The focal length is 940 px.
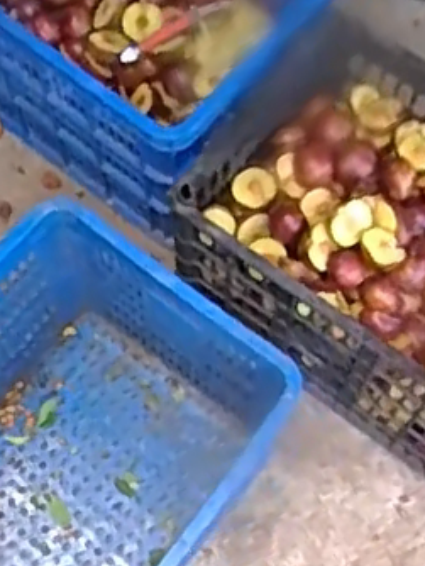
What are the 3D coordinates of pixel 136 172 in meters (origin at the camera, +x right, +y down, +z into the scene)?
(-0.104, -0.146, 1.325)

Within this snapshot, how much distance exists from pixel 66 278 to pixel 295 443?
399 millimetres

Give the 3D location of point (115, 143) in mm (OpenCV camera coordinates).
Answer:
(-131, -183, 1318)

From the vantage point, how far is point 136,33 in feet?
4.802

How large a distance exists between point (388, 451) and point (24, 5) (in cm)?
87.7

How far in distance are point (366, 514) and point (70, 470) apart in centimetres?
42.5

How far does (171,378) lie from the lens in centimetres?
136.2

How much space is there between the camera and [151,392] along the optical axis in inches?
53.66

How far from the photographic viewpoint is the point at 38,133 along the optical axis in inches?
58.55

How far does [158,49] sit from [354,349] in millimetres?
543

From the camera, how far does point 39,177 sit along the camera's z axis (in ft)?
5.056

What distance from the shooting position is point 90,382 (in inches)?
53.32

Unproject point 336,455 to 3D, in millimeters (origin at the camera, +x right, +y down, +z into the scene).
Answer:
(179, 248, 1343)

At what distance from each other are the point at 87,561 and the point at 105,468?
13.2 centimetres

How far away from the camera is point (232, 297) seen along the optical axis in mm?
1314

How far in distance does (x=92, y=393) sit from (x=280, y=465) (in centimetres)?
29.0

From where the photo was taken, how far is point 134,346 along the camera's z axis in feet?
4.419

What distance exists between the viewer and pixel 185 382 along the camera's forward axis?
4.469ft
